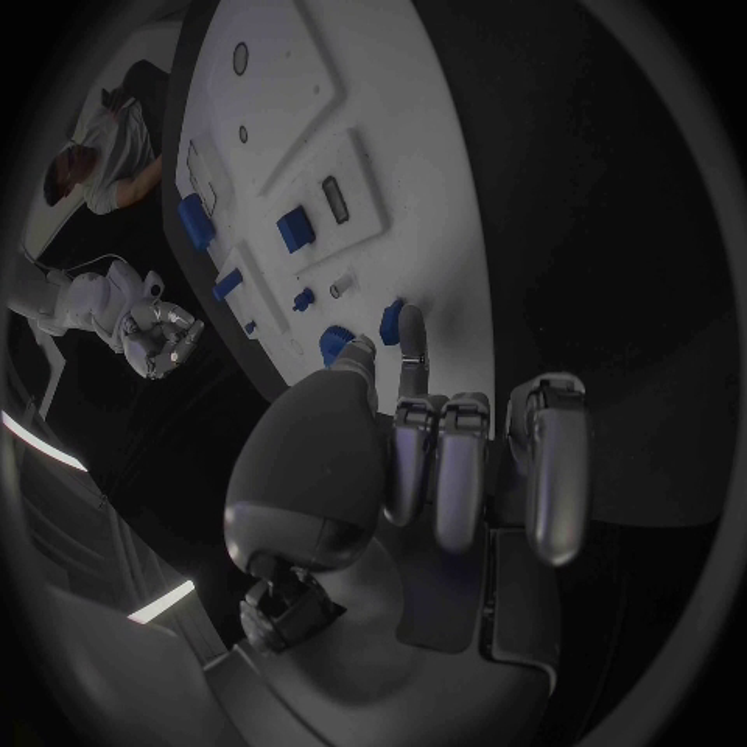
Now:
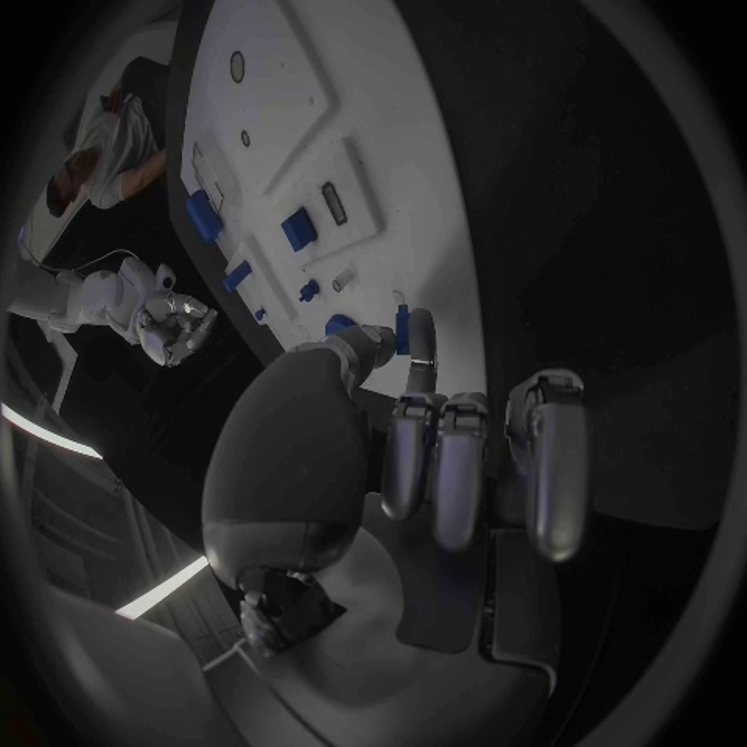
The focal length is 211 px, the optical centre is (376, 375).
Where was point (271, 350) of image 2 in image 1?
[262, 368]
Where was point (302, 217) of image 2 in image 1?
[300, 215]
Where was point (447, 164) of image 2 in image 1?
[460, 157]
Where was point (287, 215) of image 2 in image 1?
[283, 214]
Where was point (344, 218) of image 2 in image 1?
[346, 216]
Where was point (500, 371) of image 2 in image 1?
[509, 381]
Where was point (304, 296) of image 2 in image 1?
[298, 305]
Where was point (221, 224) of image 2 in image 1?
[213, 230]
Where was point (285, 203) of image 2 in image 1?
[282, 202]
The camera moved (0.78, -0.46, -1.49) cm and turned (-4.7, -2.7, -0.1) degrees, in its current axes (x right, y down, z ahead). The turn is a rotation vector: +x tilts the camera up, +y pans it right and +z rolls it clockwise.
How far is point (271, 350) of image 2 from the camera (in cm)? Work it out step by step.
Same point in image 1: (262, 368)
Lens distortion: too large to triangulate
Depth ~ 48.0 cm
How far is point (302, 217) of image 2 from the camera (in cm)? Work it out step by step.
Same point in image 1: (300, 215)
Lens distortion: too large to triangulate
Depth ~ 13.5 cm
